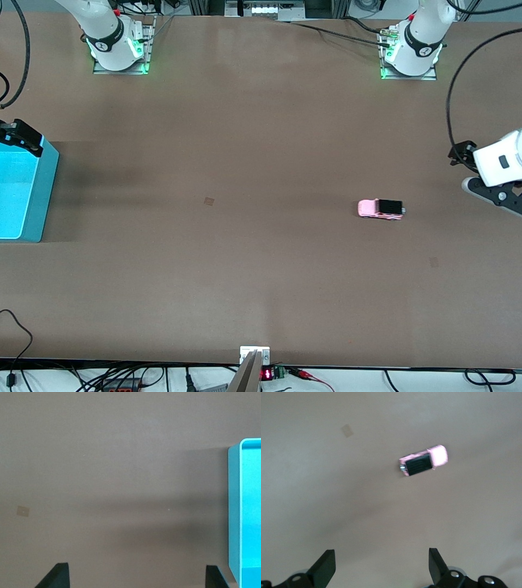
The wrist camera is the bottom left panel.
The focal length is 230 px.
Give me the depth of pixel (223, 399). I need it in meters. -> Estimated at 0.511 m.
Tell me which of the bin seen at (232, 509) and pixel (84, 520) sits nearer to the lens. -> Going with the bin seen at (232, 509).
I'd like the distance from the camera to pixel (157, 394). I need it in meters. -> Around 0.524 m.
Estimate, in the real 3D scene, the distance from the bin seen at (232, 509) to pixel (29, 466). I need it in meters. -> They're about 0.479 m apart.
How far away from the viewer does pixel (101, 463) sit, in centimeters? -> That's 55.6 cm.
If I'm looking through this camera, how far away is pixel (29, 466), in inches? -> 22.6 in, roughly.
